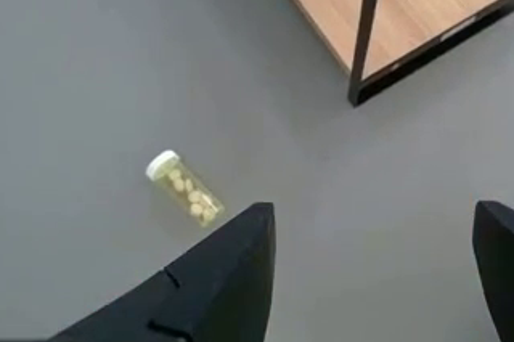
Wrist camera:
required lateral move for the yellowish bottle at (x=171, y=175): left
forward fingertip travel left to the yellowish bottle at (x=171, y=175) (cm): 26.9
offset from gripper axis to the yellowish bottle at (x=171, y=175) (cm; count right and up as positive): -13.8, -10.9
